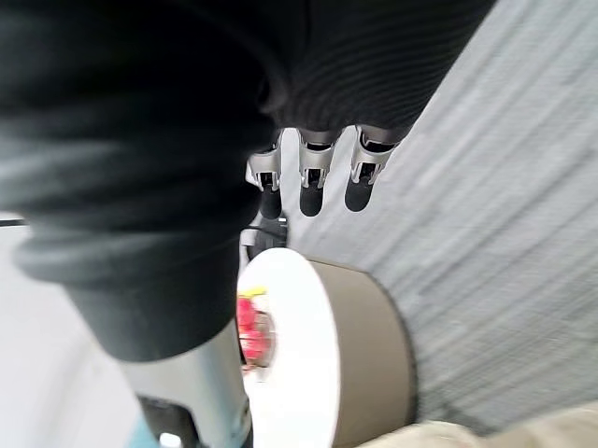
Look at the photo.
Q: What distance is the spot at (509, 371) from the camera at? Measure in inches.
A: 20.7
Q: What distance is the spot at (227, 310) from the camera at? Measure in inches.
A: 2.7
Q: What distance is the spot at (551, 76) from the camera at? Measure in inches.
A: 20.7
Q: What distance is the spot at (308, 108) from the camera at? Measure in inches.
A: 2.9
Q: What distance is the spot at (304, 399) from the camera at? Measure in inches.
A: 23.0
Q: What distance is the spot at (206, 358) from the camera at? Measure in inches.
A: 2.7
Q: Tell me how far into the scene the spot at (432, 140) sits, measured from the camera. Measure in inches.
A: 28.5
Q: How far is the spot at (308, 108) from the spot at (227, 310)? Measure in inches.
A: 2.2
